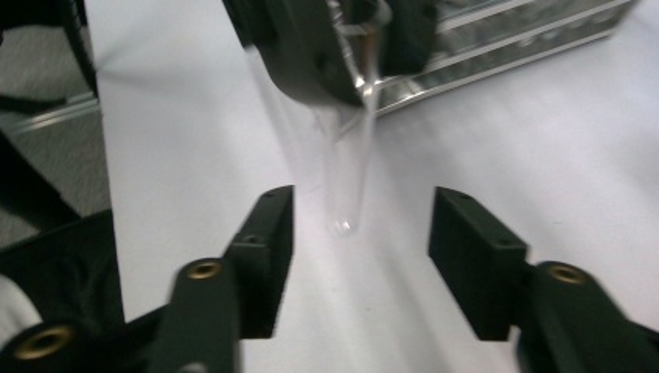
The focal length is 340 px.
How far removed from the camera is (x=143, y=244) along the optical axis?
8.39 inches

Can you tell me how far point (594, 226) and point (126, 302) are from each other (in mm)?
283

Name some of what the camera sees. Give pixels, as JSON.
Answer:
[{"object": "clear glass test tube", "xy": [347, 179]}]

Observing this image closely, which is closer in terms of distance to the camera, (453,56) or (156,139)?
(453,56)

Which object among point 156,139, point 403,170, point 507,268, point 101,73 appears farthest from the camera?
point 101,73

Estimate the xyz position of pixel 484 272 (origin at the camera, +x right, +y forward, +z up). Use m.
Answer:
(0.034, 0.073, -0.018)

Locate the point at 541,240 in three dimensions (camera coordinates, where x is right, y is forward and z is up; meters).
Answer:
(0.127, 0.200, -0.031)

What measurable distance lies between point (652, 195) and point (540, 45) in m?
0.12

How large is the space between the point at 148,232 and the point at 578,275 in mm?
224

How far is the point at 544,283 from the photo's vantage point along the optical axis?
0.208 ft

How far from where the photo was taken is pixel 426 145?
23.3 cm

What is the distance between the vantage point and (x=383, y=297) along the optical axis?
7.53 inches

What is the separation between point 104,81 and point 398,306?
0.939 ft

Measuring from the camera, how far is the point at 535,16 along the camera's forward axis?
0.22 m

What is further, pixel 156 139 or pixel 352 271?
pixel 156 139

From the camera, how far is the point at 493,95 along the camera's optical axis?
248 mm

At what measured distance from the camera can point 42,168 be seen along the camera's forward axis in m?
1.08

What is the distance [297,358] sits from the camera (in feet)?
0.59
